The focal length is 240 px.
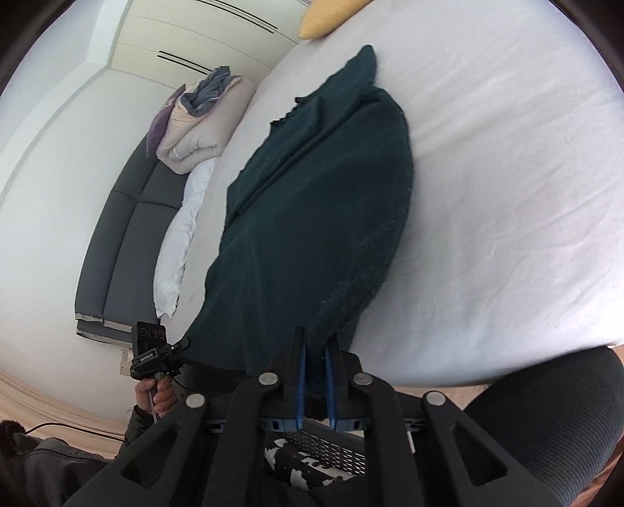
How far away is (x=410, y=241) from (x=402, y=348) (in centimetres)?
7.7

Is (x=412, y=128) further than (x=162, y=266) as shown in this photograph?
No

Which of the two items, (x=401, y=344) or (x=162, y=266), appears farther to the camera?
(x=162, y=266)

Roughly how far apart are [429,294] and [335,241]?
10.2 centimetres

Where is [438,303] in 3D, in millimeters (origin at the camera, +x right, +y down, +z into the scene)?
(80, 21, 138)

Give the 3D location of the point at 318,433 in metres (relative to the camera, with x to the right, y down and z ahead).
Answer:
(0.008, 0.296, 0.364)

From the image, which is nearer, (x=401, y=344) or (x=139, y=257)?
(x=401, y=344)

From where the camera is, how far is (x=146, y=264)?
129.3cm

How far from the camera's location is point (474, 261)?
4.82 inches

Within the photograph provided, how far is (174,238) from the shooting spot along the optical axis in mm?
1127

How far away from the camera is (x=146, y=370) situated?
0.386 metres

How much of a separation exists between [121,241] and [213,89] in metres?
1.153

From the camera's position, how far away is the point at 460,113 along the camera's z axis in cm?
14.4

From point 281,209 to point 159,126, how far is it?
1416 mm

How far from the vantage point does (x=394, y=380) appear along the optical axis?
15.7cm

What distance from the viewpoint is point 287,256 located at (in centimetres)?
27.6

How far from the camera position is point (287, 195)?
1.047 feet

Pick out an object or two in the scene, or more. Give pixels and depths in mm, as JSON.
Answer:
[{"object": "white bed sheet", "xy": [507, 195], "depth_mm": 107}, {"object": "dark green knitted garment", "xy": [324, 203], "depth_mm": 245}]
